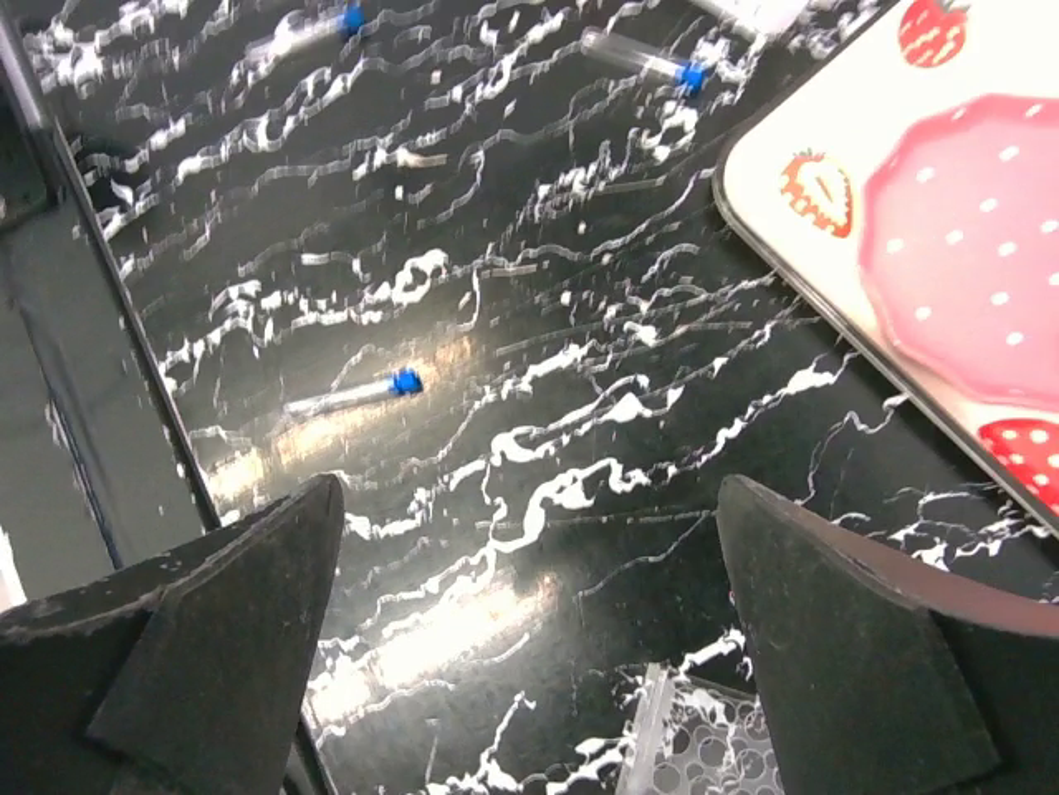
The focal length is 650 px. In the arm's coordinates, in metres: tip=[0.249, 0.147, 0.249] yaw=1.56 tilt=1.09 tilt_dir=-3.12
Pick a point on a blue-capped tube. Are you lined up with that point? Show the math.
Blue-capped tube: pixel (613, 48)
Going straight down, the gripper lands at: (562, 527)
Error right in the picture ~ 0.042 m
Error up in the picture ~ 0.321 m
Picture right, in the arm's axes = (cos(yaw), sin(yaw)) = (cos(1.56), sin(1.56)) = (0.011, 1.000)
Picture up, in the arm's axes = (-sin(yaw), cos(yaw)) = (-1.000, 0.011)
Move = error right * picture right + error up * picture up = 0.042 * (0.011, 1.000) + 0.321 * (-1.000, 0.011) = (-0.321, 0.046) m
New position = tip + move = (0.249, 0.147) + (-0.321, 0.046) = (-0.072, 0.193) m
Length of the move = sqrt((-0.321)**2 + 0.046**2) = 0.324 m
Lined up (within 0.02 m)? 0.324 >= 0.02, so no
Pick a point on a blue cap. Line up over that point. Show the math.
Blue cap: pixel (406, 381)
Going straight down, the gripper lands at: (562, 527)
Error right in the picture ~ -0.093 m
Error up in the picture ~ 0.089 m
Picture right, in the arm's axes = (cos(yaw), sin(yaw)) = (cos(1.56), sin(1.56)) = (0.011, 1.000)
Picture up, in the arm's axes = (-sin(yaw), cos(yaw)) = (-1.000, 0.011)
Move = error right * picture right + error up * picture up = -0.093 * (0.011, 1.000) + 0.089 * (-1.000, 0.011) = (-0.090, -0.092) m
New position = tip + move = (0.249, 0.147) + (-0.090, -0.092) = (0.159, 0.055) m
Length of the move = sqrt((-0.090)**2 + (-0.092)**2) = 0.129 m
Lined up before moving (within 0.02 m)? 0.129 >= 0.02, so no
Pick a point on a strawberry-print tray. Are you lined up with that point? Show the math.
Strawberry-print tray: pixel (891, 186)
Going straight down, the gripper lands at: (562, 527)
Error right in the picture ~ 0.205 m
Error up in the picture ~ 0.199 m
Picture right, in the arm's axes = (cos(yaw), sin(yaw)) = (cos(1.56), sin(1.56)) = (0.011, 1.000)
Picture up, in the arm's axes = (-sin(yaw), cos(yaw)) = (-1.000, 0.011)
Move = error right * picture right + error up * picture up = 0.205 * (0.011, 1.000) + 0.199 * (-1.000, 0.011) = (-0.197, 0.207) m
New position = tip + move = (0.249, 0.147) + (-0.197, 0.207) = (0.052, 0.354) m
Length of the move = sqrt((-0.197)**2 + 0.207**2) = 0.286 m
Lined up (within 0.02 m)? 0.286 >= 0.02, so no
